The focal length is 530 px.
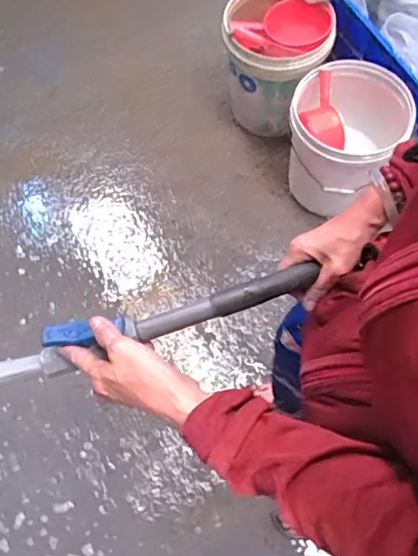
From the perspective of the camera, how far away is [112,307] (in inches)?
59.45

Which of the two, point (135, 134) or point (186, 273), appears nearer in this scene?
point (186, 273)

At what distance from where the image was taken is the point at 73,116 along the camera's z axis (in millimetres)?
1868

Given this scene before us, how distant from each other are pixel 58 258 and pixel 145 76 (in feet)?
2.62

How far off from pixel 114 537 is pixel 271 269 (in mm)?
828

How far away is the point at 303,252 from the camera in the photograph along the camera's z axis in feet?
1.72

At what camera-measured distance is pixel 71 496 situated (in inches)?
52.78

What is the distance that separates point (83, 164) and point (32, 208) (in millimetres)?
232

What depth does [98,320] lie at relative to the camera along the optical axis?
478 millimetres

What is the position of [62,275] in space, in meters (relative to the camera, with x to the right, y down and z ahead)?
(-0.435, -0.009, 1.590)

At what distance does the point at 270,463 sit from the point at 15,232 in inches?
58.05

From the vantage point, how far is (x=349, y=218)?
1.697 ft

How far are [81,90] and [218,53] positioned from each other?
0.54 m

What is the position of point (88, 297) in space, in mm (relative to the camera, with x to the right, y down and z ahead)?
(-348, 55, 1548)

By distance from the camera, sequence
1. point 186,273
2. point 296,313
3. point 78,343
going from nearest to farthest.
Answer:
point 78,343 → point 296,313 → point 186,273

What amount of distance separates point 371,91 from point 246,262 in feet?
1.95

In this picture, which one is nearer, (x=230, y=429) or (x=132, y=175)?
(x=230, y=429)

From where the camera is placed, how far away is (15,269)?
1.60m

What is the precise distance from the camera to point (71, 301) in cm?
153.8

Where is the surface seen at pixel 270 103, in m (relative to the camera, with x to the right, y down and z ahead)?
(0.190, -0.540, 1.624)

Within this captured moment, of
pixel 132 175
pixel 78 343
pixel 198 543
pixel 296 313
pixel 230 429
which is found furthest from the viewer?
pixel 132 175

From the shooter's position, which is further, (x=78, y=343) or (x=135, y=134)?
(x=135, y=134)

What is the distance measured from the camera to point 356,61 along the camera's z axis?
1.50 m
